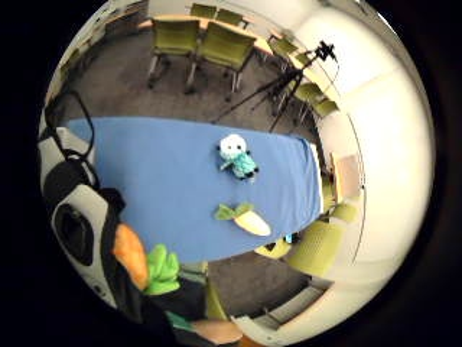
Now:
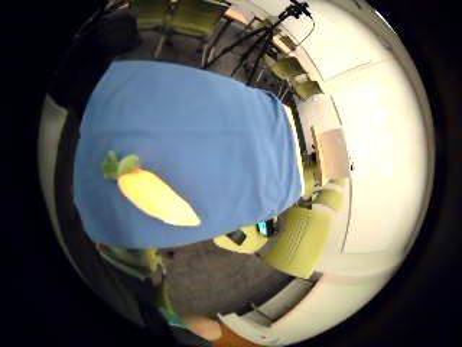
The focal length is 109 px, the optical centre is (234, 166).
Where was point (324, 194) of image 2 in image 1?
[339, 209]
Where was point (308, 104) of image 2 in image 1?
[326, 121]
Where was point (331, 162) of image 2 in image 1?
[345, 184]
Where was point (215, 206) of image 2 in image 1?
[275, 224]
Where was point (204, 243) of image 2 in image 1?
hidden
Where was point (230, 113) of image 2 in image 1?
[281, 166]
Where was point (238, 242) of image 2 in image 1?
[270, 248]
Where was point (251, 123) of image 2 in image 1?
[292, 170]
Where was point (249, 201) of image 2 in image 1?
[290, 220]
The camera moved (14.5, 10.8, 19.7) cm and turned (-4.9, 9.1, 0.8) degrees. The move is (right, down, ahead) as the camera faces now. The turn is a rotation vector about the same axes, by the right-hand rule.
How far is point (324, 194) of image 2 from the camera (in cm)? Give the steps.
Match in image 1: (339, 209)
Lens distortion: too large to triangulate
Estimated depth ~ 103.5 cm
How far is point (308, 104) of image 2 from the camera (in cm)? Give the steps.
Match in image 1: (326, 121)
Lens distortion: too large to triangulate
Estimated depth ~ 185.0 cm
